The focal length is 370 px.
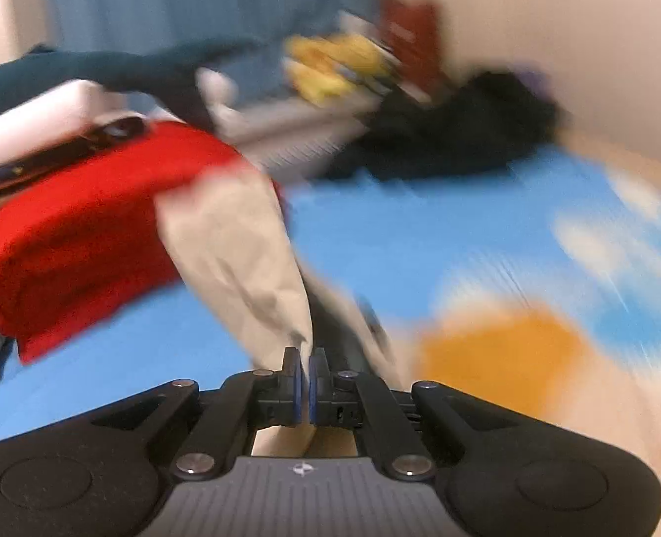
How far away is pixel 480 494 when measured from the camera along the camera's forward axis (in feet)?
0.165

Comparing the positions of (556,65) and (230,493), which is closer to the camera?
(230,493)

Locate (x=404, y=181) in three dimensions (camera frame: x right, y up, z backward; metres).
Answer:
(0.168, 0.195, -0.806)

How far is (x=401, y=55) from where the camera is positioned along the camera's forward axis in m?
1.251

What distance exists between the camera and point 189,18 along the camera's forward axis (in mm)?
1317

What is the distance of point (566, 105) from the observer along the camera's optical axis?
1084 millimetres

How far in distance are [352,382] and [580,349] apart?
359 mm

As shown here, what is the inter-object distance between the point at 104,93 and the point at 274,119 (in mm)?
587

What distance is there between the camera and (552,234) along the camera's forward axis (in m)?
0.535

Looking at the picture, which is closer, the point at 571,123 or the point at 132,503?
the point at 132,503

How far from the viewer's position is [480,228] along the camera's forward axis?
589 millimetres

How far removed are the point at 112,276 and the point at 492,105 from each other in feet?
2.921

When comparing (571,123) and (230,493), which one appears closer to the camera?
(230,493)

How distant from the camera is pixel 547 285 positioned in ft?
1.445

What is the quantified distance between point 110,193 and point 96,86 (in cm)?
26.4

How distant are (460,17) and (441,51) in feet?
0.621

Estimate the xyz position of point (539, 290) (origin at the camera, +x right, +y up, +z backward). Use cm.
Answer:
(28.1, -2.9, -43.7)

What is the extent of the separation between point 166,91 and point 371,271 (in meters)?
0.535

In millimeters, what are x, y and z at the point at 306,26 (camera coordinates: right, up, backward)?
(-106, 1241, -1602)

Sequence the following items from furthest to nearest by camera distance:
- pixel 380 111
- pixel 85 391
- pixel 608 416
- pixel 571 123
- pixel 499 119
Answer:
pixel 571 123
pixel 380 111
pixel 499 119
pixel 85 391
pixel 608 416

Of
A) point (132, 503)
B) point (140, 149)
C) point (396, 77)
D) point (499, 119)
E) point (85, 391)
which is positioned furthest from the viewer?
point (396, 77)

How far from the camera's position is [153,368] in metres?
0.444

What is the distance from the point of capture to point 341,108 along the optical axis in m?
1.114
